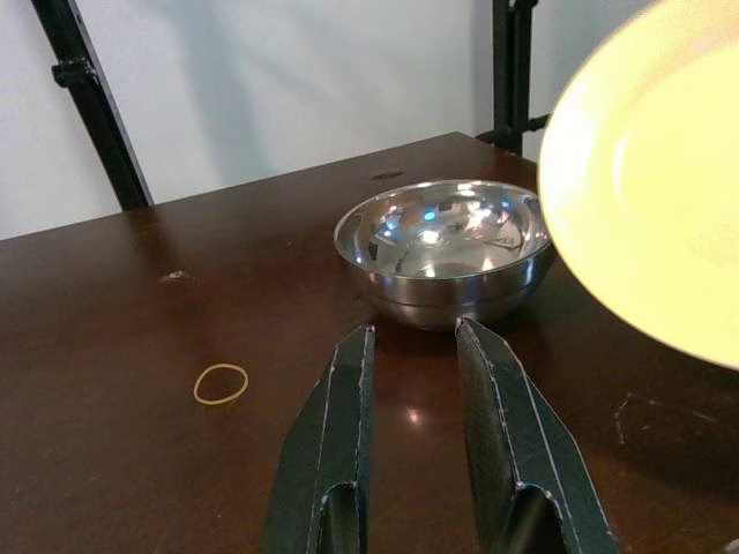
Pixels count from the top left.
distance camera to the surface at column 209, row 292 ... 44.9 cm
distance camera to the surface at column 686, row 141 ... 24.7 cm
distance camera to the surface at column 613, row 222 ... 24.7 cm
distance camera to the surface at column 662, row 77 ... 25.7 cm
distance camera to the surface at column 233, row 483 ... 25.8 cm
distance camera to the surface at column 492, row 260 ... 36.7 cm
